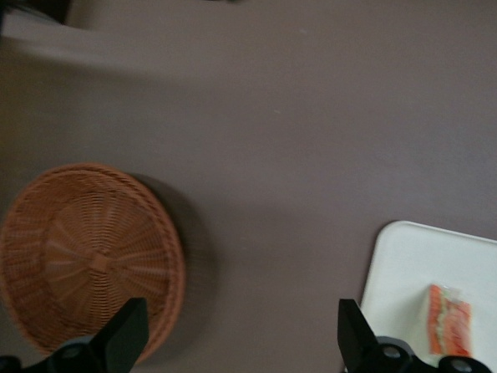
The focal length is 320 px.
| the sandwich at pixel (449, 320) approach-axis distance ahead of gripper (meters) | 0.186 |
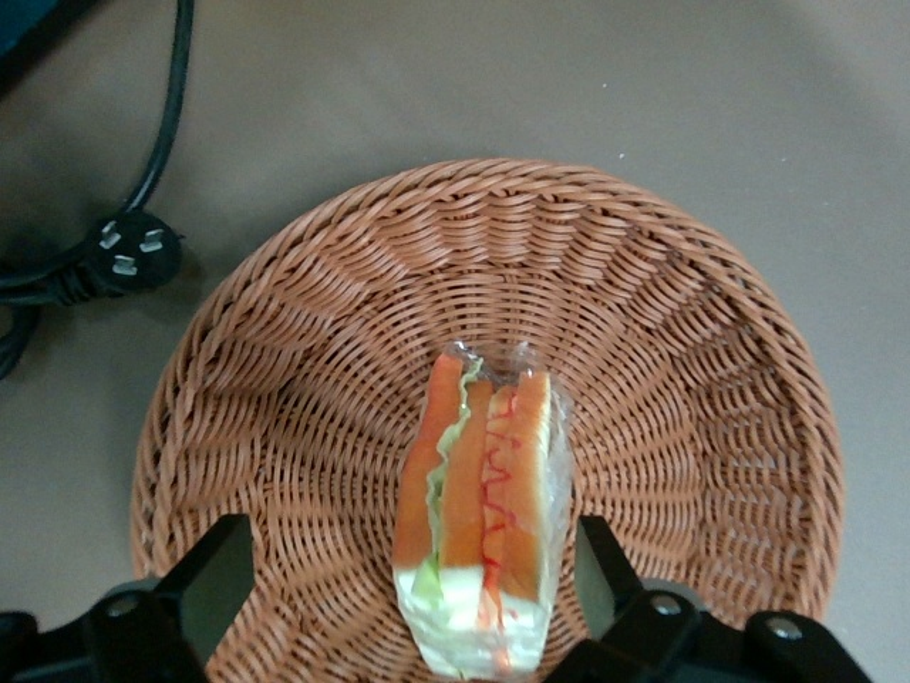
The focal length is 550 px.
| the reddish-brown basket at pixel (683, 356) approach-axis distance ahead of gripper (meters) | 0.108 |
